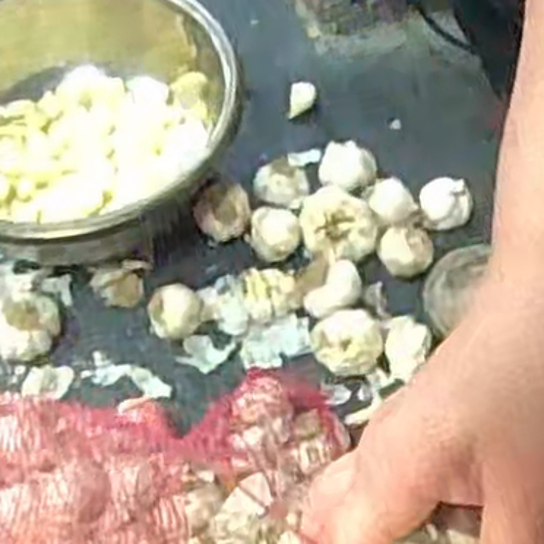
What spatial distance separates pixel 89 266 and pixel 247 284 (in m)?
0.124

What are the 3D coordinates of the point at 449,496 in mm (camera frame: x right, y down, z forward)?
(55, 70, 330)

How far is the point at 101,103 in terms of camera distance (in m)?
0.892

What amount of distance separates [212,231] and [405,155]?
20.2cm

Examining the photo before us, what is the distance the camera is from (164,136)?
2.792ft

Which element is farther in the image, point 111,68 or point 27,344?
point 111,68

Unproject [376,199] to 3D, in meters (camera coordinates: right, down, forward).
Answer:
(0.082, -0.057, 0.812)

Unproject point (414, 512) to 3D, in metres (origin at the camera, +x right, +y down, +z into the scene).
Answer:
(0.045, 0.075, 0.333)

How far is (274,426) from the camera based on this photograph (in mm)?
701

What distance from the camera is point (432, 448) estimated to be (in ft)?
1.051

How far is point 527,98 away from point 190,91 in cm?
60.6

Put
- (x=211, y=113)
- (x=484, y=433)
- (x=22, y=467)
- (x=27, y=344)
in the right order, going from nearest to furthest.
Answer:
1. (x=484, y=433)
2. (x=22, y=467)
3. (x=27, y=344)
4. (x=211, y=113)

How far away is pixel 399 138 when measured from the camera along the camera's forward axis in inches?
35.58

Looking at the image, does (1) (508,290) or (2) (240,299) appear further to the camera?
(2) (240,299)

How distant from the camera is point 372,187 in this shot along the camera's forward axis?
0.818 meters

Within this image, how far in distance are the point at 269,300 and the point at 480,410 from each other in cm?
47.2

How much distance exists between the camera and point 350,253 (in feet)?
2.625

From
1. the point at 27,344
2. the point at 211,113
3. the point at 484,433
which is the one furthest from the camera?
the point at 211,113

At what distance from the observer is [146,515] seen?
66.6cm

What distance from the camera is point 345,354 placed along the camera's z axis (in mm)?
751

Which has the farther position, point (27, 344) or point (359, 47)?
point (359, 47)

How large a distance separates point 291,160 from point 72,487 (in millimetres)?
329

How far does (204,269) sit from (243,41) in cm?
25.7
